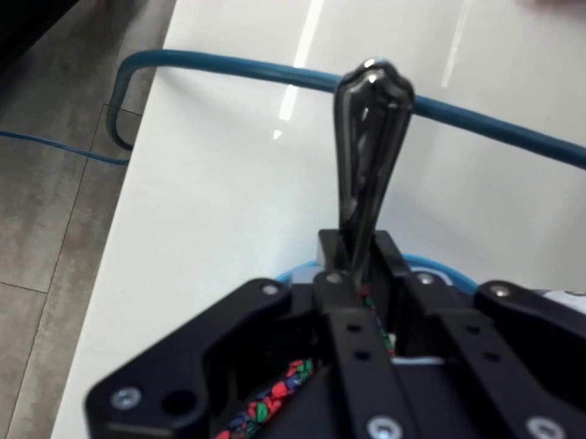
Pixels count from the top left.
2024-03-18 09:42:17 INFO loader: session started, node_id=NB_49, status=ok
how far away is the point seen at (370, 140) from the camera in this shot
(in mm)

145 mm.

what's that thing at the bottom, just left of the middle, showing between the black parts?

it's something cord-like or woven with a red, green and blue pattern.

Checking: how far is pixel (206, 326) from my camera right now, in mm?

Its depth is about 103 mm.

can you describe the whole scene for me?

a black gripper with visible screws reaches in from the bottom and holds up a shiny metal handle over a glossy white table. a blue tube or cable runs across the table and hangs over its left edge, and there's grey tiled or plank-like flooring below. something with a blue rim and a colourful patterned piece are partly hidden behind the gripper.

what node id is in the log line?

it's NB_49

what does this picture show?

a black robot gripper is holding a shiny metal utensil by its handle end above a white table.

